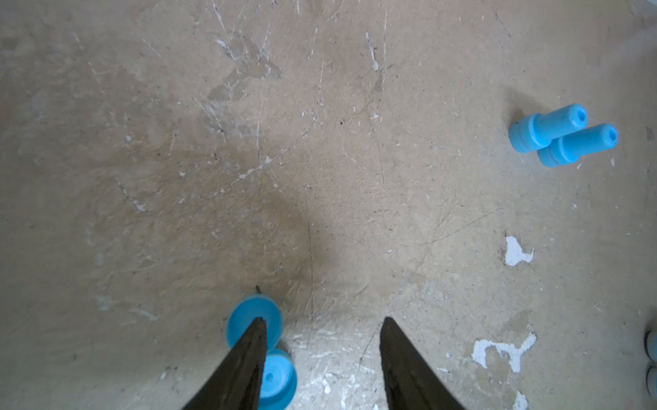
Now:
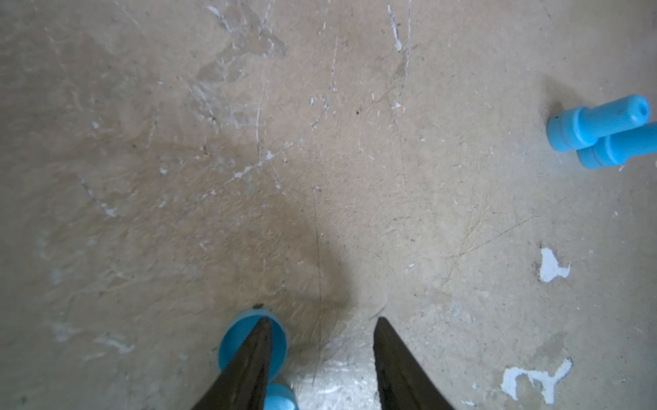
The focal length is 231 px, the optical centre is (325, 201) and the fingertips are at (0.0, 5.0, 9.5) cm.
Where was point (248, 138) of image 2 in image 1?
[250, 146]
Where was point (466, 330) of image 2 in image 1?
[439, 307]
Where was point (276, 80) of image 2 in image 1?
[272, 98]
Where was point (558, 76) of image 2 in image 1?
[518, 87]
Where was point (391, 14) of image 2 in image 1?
[369, 40]
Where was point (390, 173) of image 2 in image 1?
[370, 173]
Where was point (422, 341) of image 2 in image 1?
[400, 315]
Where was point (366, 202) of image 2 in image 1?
[350, 197]
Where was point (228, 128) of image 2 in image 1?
[234, 138]
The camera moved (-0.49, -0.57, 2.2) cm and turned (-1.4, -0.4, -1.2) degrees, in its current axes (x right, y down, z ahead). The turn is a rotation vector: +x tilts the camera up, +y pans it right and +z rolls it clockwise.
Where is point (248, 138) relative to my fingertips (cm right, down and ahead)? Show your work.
In image 1: (250, 146)
Lens distortion: small
Corrected for the turn = (250, 146) rotated by (1.4, 0.4, 1.2) degrees = (253, 139)
Disparity in x = 253 - 248 = 5 px, too small to triangulate
Depth ≈ 10.4 cm
Right of the camera = (x - centre x) · depth / focal length = (248 - 325) · 10.4 / 231 = -3.5 cm
Down from the camera = (y - centre y) · depth / focal length = (138 - 201) · 10.4 / 231 = -2.8 cm
From the fingertips = (right, down, depth) - fingertips = (-3.5, -2.8, 10.4) - (0.0, 5.0, 9.5) = (-3.5, -7.8, 0.9) cm
Between the fingers? no
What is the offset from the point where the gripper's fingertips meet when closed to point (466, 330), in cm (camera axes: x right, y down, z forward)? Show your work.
In image 1: (439, 307)
Lens distortion: small
Corrected for the turn = (439, 307) rotated by (1.4, 0.4, 1.2) degrees = (438, 303)
Disparity in x = 438 - 466 = -28 px
Pixels from centre = 438 - 325 = 113 px
Depth = (focal length · move right - pixels from centre · move ahead) / disparity = (231 · (-0.49) - 113 · 2.2) / (-28) = (-113.19 - 248.6) / (-28) = -361.79 / (-28) = 12.9 cm
Right of the camera ≈ 7.9 cm
Down from the camera ≈ 6.8 cm
From the fingertips = (right, down, depth) - fingertips = (7.9, 6.8, 12.9) - (0.0, 5.0, 9.5) = (7.9, 1.8, 3.4) cm
Between the fingers? no
